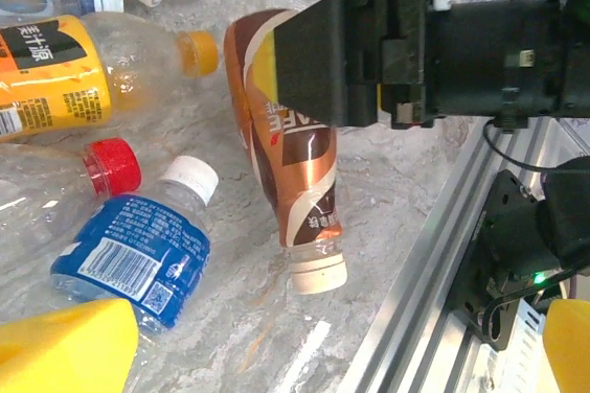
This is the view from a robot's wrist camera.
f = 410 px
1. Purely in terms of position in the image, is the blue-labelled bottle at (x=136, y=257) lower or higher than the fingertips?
higher
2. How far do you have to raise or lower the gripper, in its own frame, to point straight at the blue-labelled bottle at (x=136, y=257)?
4.5 cm down
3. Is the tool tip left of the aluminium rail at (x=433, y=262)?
yes
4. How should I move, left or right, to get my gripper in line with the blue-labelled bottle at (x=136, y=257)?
left
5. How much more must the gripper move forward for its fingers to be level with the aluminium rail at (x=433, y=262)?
22.8 cm
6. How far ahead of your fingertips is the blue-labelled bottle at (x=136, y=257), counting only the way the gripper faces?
8.0 cm
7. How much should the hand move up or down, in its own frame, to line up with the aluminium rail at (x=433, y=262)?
16.3 cm down
